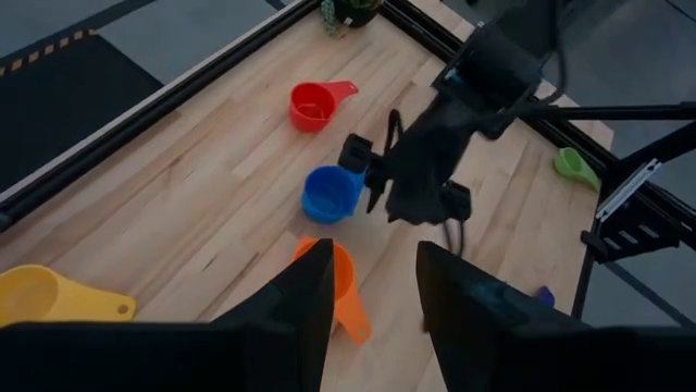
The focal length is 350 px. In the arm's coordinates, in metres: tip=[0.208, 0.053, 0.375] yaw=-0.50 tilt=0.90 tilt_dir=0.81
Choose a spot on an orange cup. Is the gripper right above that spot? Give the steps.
Orange cup: pixel (349, 311)
Spot straight below the gripper: (263, 363)
Error right in the picture ≈ 0.096 m
Error up in the picture ≈ 0.058 m
Picture right, in the arm's axes = (cos(yaw), sin(yaw)) = (cos(-0.50), sin(-0.50)) = (0.878, -0.479)
Picture up, in the arm's axes = (-sin(yaw), cos(yaw)) = (0.479, 0.878)
Move = error right × picture right + error up × picture up = 0.096 × (0.878, -0.479) + 0.058 × (0.479, 0.878) = (0.112, 0.005) m
Goal = tip + move = (0.208, 0.053) + (0.112, 0.005) = (0.320, 0.058) m
Length of the move = √(0.112² + 0.005²) = 0.112 m
Lined up (within 0.02 m)? 0.112 ≥ 0.02, so no
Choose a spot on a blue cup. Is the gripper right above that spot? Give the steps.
Blue cup: pixel (332, 184)
Spot straight below the gripper: (263, 363)
Error right in the picture ≈ 0.067 m
Error up in the picture ≈ 0.238 m
Picture right, in the arm's axes = (cos(yaw), sin(yaw)) = (cos(-0.50), sin(-0.50)) = (0.878, -0.479)
Picture up, in the arm's axes = (-sin(yaw), cos(yaw)) = (0.479, 0.878)
Move = error right × picture right + error up × picture up = 0.067 × (0.878, -0.479) + 0.238 × (0.479, 0.878) = (0.173, 0.177) m
Goal = tip + move = (0.208, 0.053) + (0.173, 0.177) = (0.381, 0.230) m
Length of the move = √(0.173² + 0.177²) = 0.248 m
Lined up (within 0.02 m)? 0.248 ≥ 0.02, so no
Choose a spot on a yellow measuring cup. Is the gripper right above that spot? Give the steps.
Yellow measuring cup: pixel (41, 297)
Spot straight below the gripper: (263, 363)
Error right in the picture ≈ -0.240 m
Error up in the picture ≈ 0.055 m
Picture right, in the arm's axes = (cos(yaw), sin(yaw)) = (cos(-0.50), sin(-0.50)) = (0.878, -0.479)
Picture up, in the arm's axes = (-sin(yaw), cos(yaw)) = (0.479, 0.878)
Move = error right × picture right + error up × picture up = -0.240 × (0.878, -0.479) + 0.055 × (0.479, 0.878) = (-0.184, 0.163) m
Goal = tip + move = (0.208, 0.053) + (-0.184, 0.163) = (0.024, 0.216) m
Length of the move = √((-0.184)² + 0.163²) = 0.246 m
Lined up (within 0.02 m)? 0.246 ≥ 0.02, so no
